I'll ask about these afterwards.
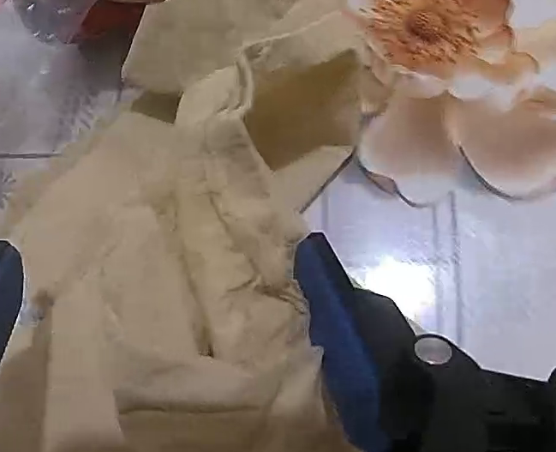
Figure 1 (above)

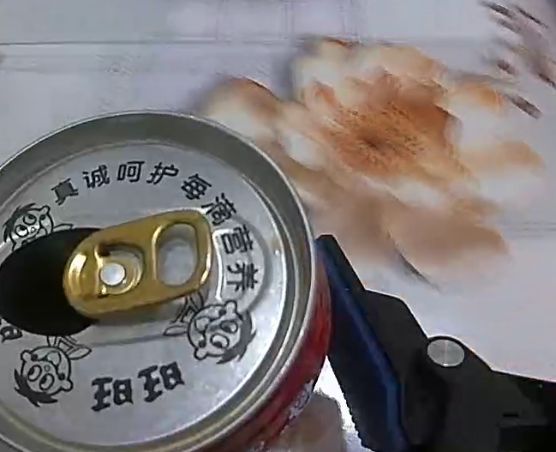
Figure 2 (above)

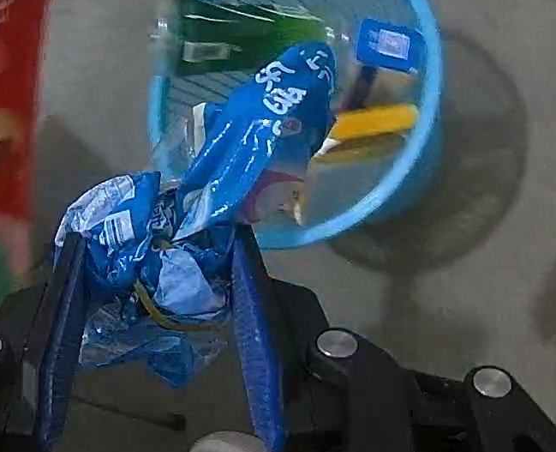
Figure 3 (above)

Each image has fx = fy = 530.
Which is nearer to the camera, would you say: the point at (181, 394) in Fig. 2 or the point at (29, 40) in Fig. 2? the point at (181, 394) in Fig. 2
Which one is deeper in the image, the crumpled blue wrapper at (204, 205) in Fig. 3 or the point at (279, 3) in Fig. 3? the point at (279, 3) in Fig. 3
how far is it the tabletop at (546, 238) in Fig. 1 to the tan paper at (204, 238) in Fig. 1 about 94 mm
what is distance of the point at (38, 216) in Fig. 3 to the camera about 851 mm
